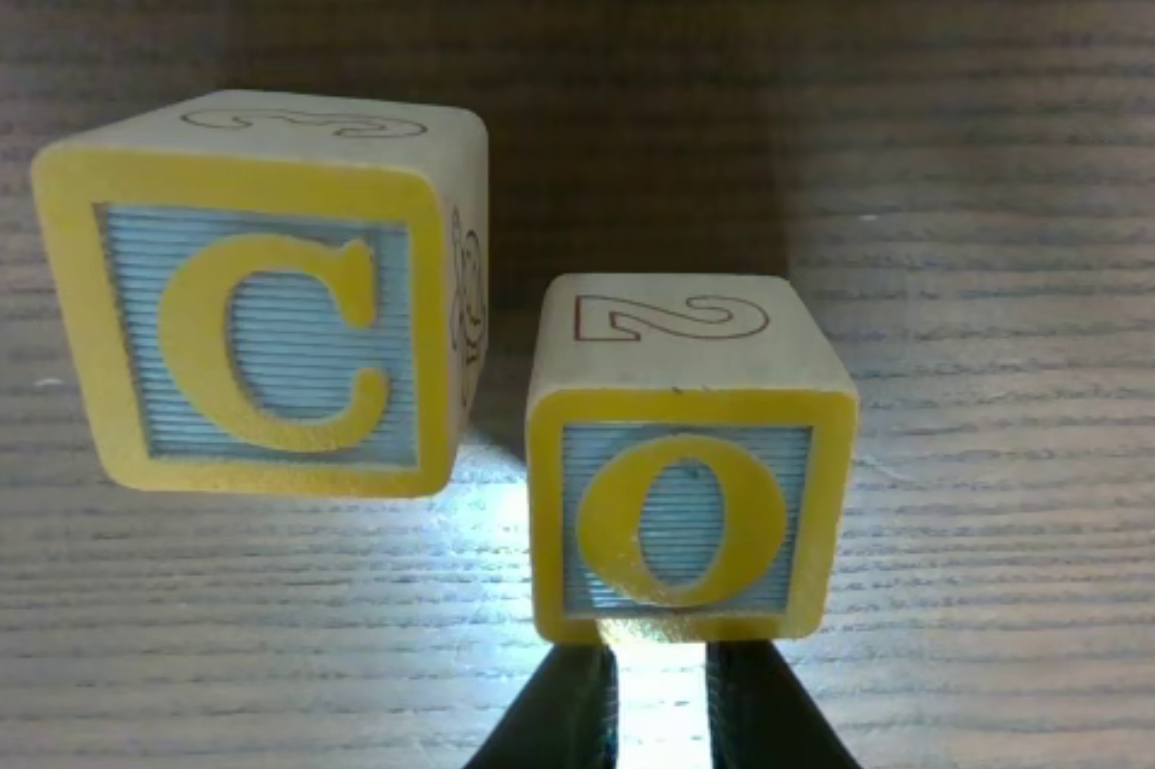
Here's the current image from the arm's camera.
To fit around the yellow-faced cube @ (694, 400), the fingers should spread 2.9 centimetres.
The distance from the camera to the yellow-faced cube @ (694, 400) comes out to 6.9 centimetres.
